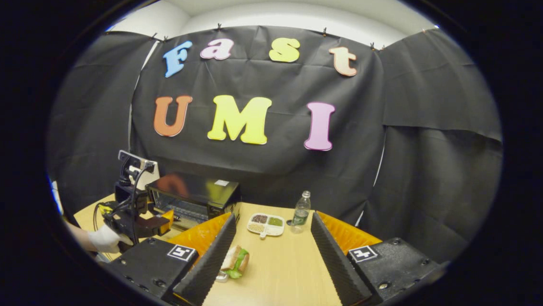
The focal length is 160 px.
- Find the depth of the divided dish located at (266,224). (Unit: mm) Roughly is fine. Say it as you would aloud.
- six hundred thirteen millimetres
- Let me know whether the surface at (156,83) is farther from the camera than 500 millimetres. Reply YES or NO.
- YES
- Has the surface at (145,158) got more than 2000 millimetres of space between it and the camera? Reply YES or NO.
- NO
